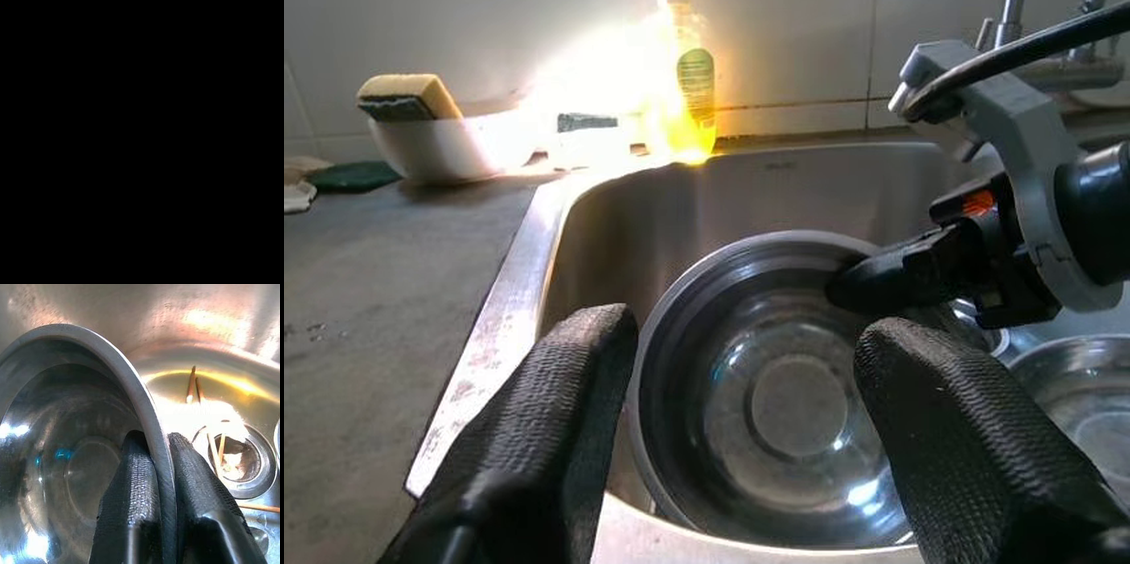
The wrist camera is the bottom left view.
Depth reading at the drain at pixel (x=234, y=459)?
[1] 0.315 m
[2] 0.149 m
[1] 0.315 m
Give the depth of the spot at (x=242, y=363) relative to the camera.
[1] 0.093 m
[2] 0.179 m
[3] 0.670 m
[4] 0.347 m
[4] 0.347 m
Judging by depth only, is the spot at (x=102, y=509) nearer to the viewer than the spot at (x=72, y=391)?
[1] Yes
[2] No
[1] Yes
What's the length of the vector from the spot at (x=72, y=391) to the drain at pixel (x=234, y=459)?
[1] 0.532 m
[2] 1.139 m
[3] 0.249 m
[3] 0.249 m
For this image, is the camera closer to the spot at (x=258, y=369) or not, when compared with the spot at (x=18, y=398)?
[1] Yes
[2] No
[2] No
